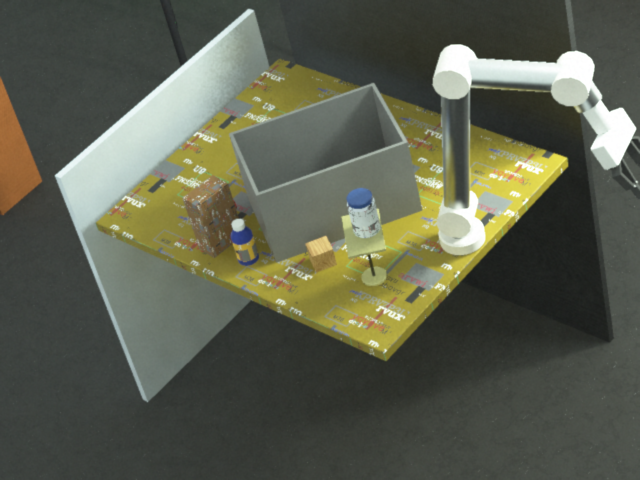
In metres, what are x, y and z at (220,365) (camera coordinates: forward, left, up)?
(5.160, 0.286, -0.360)

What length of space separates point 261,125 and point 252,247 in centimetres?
30.6

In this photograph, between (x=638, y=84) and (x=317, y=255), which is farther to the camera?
(x=638, y=84)

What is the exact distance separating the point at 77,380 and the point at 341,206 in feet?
4.24

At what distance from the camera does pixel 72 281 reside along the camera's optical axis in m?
5.56

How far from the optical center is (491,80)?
3898mm

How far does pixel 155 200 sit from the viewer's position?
4621 mm

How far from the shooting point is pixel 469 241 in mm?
4224

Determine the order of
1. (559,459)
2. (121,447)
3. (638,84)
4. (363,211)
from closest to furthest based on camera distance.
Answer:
(363,211), (559,459), (121,447), (638,84)

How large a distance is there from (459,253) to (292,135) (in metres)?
0.54

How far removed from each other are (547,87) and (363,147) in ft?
2.47

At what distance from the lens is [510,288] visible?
5.07 metres

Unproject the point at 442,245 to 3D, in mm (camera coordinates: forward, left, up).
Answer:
(4260, -290, -13)

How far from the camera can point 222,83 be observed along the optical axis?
4.92 meters

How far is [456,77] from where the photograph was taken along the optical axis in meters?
3.88

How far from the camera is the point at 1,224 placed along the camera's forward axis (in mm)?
5830
